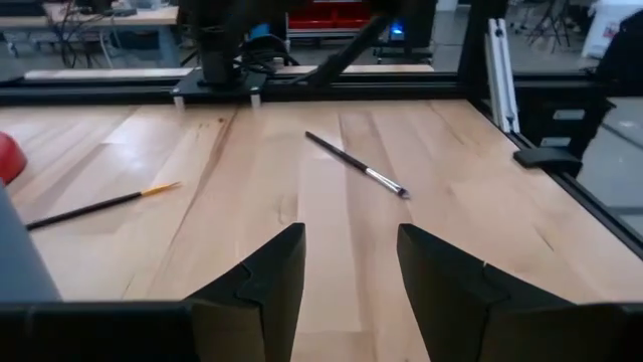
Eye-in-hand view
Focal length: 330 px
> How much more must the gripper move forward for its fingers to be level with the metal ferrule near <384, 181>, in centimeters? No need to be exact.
Around 19 centimeters to go.
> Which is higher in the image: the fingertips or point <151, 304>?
The fingertips are higher in the image.
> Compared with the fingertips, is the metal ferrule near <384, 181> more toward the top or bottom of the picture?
The metal ferrule near <384, 181> is closer to the top edge than the fingertips.
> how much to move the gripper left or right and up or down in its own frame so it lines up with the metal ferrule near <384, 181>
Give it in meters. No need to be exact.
Move the gripper 0.04 meters right and 0.05 meters down.
